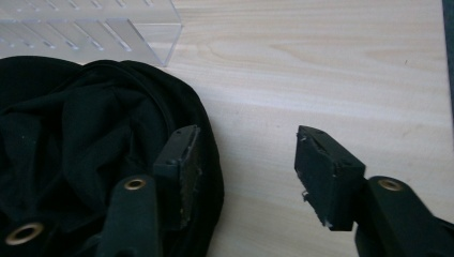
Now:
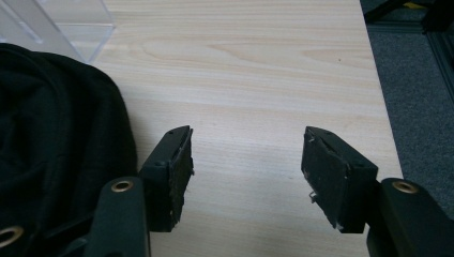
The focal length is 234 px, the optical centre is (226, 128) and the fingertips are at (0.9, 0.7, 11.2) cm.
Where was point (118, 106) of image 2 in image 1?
[202, 114]
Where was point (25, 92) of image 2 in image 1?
[134, 104]
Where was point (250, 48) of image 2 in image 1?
[311, 49]
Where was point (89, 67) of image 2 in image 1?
[176, 81]
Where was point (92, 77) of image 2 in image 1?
[181, 92]
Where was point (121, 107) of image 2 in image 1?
[204, 113]
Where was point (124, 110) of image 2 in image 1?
[206, 115]
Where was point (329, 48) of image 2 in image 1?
[395, 48]
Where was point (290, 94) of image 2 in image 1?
[350, 99]
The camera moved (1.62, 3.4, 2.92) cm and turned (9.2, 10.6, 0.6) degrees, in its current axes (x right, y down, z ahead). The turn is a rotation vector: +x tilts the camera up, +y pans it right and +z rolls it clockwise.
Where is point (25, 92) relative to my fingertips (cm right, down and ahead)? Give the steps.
Match in image 1: (134, 104)
Lens distortion: small
With the camera's turn undone = (134, 104) rotated by (-9.2, -10.6, -0.6) degrees = (80, 143)
Shift in x = 80 - 25 = 55 px
Pixels from centre = 80 - 226 = -146 px
Depth = (focal length * move right - pixels from centre * move ahead) / shift = (234 * 1.62 - (-146) * 2.92) / 55 = (379.08 - (-426.32)) / 55 = 805.4 / 55 = 14.6 cm
Right of the camera ≈ -12.7 cm
Down from the camera ≈ -2.3 cm
From the fingertips = (right, down, depth) - fingertips = (-12.7, -2.3, 14.6) - (0.9, 0.7, 11.2) = (-13.6, -3.0, 3.4) cm
Between the fingers? no
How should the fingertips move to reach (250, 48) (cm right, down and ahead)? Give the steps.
Match in image 1: (311, 49)
Lens distortion: small
With the camera's turn undone = (311, 49) rotated by (-9.2, -10.6, -0.6) degrees = (262, 91)
Shift in y = 91 - 48 = 43 px
Pixels from centre = 91 - 128 = -37 px
Depth = (focal length * move down - pixels from centre * move ahead) / shift = (234 * 3.4 - (-37) * 2.92) / 43 = (795.6 - (-108.04)) / 43 = 903.64 / 43 = 21.0 cm
Right of the camera = (x - centre x) * depth / focal length = (250 - 226) * 21.0 / 234 = 2.2 cm
Down from the camera = (y - centre y) * depth / focal length = (48 - 128) * 21.0 / 234 = -7.2 cm
From the fingertips = (right, down, depth) - fingertips = (2.2, -7.2, 21.0) - (0.9, 0.7, 11.2) = (1.3, -7.9, 9.8) cm
Between the fingers? no
